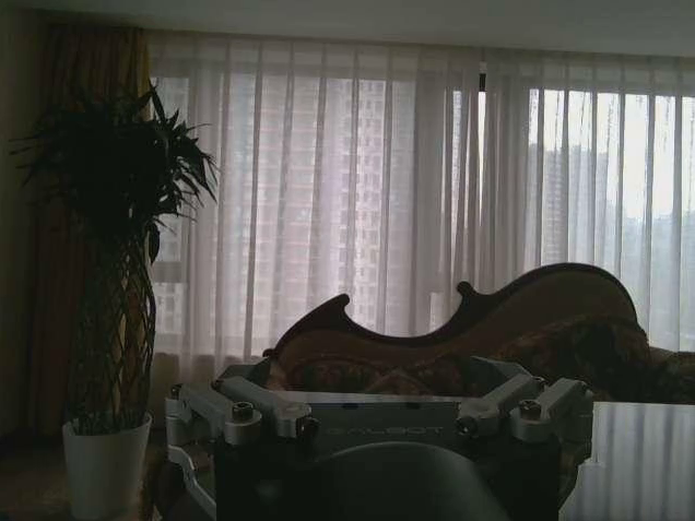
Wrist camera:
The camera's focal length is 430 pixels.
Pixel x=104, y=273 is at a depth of 1718 mm.
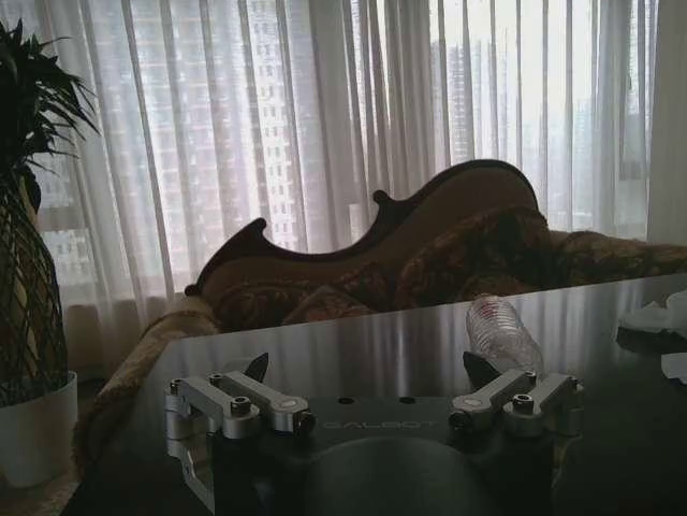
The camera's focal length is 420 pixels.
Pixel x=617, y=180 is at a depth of 2812 mm.
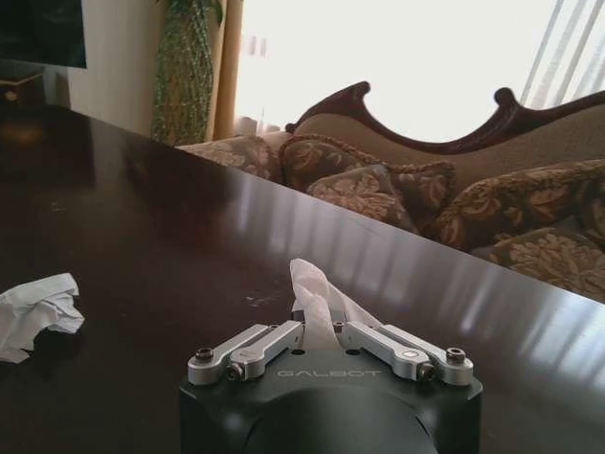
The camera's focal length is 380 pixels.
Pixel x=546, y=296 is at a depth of 350 mm.
